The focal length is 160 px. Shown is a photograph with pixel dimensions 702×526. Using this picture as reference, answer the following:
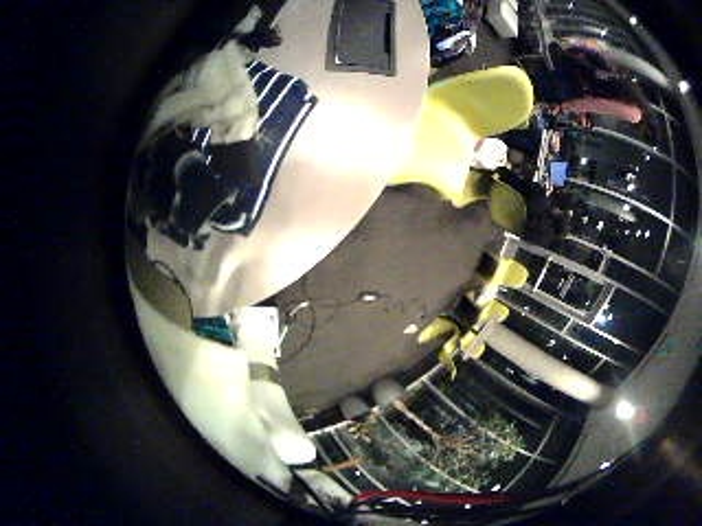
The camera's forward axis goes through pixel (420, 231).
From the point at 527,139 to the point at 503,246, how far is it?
7.908ft

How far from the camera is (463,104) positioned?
2.149 ft

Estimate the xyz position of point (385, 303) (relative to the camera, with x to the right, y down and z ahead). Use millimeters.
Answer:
(-361, 719, 1548)

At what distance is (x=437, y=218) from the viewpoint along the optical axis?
5.356ft

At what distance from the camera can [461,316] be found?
2789mm

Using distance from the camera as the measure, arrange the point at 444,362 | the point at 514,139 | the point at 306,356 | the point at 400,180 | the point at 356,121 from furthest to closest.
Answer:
the point at 444,362 → the point at 514,139 → the point at 306,356 → the point at 400,180 → the point at 356,121

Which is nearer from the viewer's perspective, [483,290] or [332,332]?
[332,332]

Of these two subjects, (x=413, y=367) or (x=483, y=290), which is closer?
(x=413, y=367)

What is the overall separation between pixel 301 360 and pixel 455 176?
2.04 meters

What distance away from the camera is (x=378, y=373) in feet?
6.38

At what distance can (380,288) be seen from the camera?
1.44 meters

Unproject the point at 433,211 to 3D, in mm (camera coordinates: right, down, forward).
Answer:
(116, -193, 1560)

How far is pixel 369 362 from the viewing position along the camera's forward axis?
1720 mm

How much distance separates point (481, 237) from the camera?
247.1 centimetres

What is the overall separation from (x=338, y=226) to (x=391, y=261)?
118.1 centimetres

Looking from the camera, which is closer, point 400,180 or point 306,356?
point 400,180

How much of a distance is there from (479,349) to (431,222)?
9.276 feet

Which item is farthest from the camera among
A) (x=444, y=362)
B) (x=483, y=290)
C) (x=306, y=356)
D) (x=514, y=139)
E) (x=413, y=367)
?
(x=483, y=290)

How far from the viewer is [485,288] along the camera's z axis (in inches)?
131.97

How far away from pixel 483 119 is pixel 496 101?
14.0cm

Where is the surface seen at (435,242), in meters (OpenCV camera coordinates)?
(0.152, 0.111, 1.739)

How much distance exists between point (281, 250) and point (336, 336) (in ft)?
4.99

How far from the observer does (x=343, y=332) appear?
130.6 centimetres
